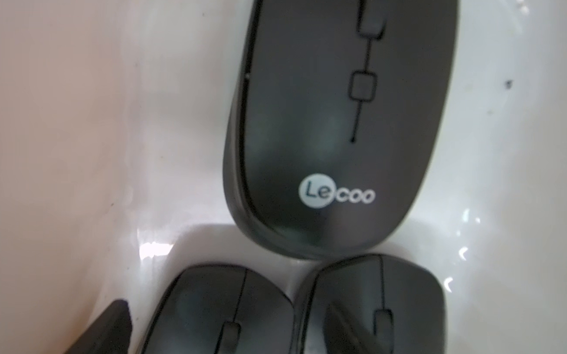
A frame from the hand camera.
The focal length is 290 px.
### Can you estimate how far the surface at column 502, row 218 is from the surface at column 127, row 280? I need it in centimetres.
It's about 14.6 cm.

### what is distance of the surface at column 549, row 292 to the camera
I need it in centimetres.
11.6 cm from the camera.

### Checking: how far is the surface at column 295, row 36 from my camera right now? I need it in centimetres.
About 7.0 cm from the camera.

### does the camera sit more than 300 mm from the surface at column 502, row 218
no

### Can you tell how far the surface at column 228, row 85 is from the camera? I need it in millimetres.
About 93 mm from the camera.

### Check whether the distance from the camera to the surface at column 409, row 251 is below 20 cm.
yes

